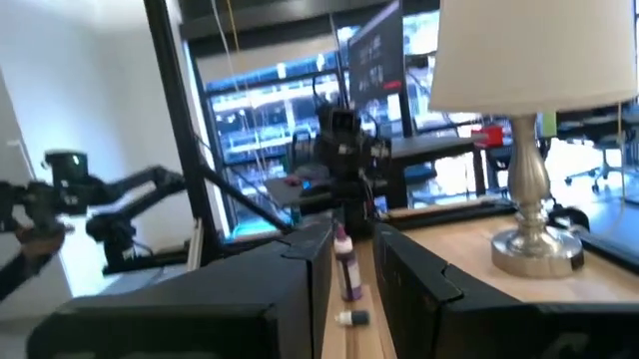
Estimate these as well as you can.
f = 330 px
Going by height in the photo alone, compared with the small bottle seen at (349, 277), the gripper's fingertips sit higher.
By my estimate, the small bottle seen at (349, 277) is 494 mm from the camera.
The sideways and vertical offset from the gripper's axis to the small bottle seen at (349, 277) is 24 mm right and 255 mm down.
